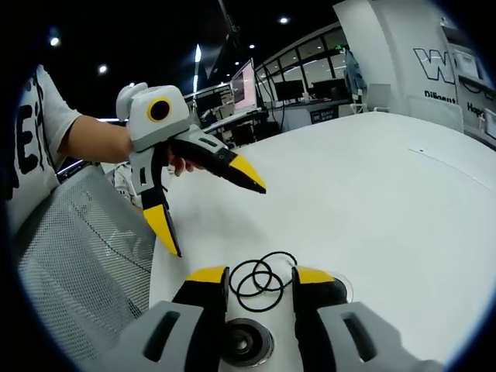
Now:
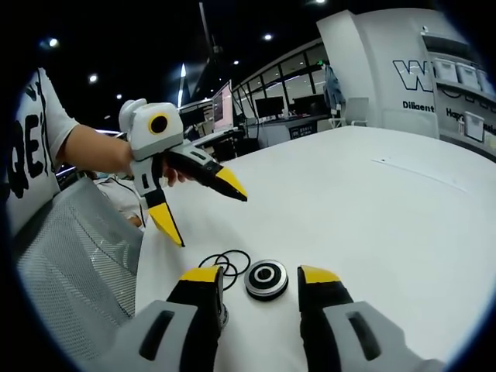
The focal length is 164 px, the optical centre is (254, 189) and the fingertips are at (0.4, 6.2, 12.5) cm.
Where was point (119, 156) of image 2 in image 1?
[121, 145]
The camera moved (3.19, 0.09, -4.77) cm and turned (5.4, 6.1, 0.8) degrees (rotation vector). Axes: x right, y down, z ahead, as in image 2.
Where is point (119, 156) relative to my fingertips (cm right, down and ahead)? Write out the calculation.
Match in image 1: (121, 145)
Lens distortion: too large to triangulate
Depth by eye: about 19.0 cm
Right of the camera: about -21.4 cm
Down from the camera: about -5.3 cm
Offset = (right, down, depth) - fingertips = (-21.4, -5.3, 19.0) - (0.4, 6.2, 12.5) = (-21.8, -11.5, 6.5) cm
Between the fingers? no
